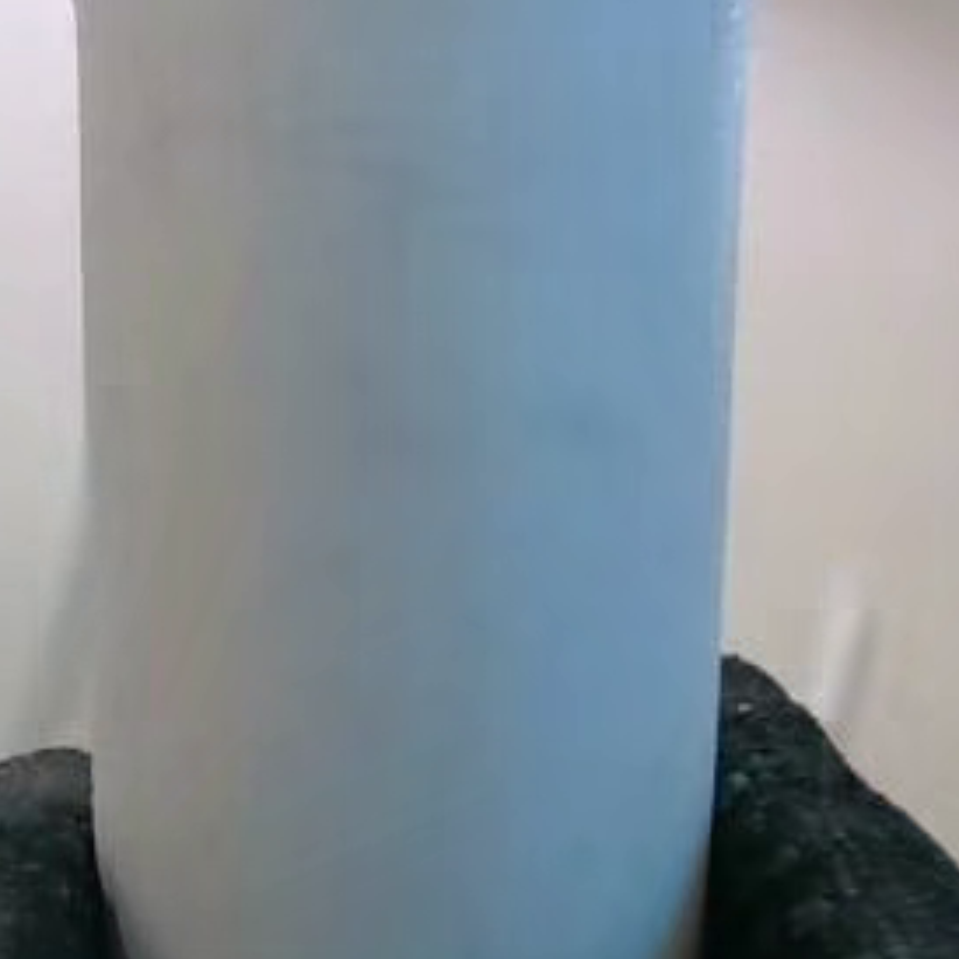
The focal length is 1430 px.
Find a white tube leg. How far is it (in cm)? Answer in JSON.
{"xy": [414, 68], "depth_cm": 6.2}
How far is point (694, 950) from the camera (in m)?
0.07
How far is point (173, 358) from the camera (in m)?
0.07
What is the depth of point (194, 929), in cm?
7.1
